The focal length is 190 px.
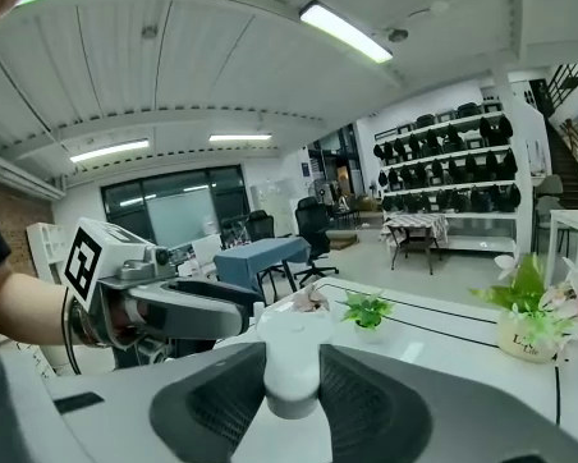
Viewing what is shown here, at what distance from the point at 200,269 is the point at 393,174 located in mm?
3414

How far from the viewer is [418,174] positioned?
7.985ft

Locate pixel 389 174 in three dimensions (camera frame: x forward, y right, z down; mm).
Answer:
(2783, 1564, -917)

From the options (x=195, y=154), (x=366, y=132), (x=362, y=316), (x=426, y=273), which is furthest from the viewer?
(x=366, y=132)

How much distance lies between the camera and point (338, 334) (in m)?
0.382

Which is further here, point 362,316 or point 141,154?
point 141,154

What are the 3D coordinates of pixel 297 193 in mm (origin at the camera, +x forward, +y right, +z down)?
(5536, 235, -1093)

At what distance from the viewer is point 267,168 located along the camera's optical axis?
5238 millimetres

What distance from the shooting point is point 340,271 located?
9.118ft

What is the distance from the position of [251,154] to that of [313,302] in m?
5.321

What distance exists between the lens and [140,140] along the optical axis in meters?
2.352

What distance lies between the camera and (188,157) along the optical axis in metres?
4.278

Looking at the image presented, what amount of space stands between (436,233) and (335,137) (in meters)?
4.906

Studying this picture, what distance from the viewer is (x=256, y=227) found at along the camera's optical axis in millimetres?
3387

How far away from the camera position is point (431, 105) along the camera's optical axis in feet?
15.090

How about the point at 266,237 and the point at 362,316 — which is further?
the point at 266,237

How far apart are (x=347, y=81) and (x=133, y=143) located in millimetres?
3353
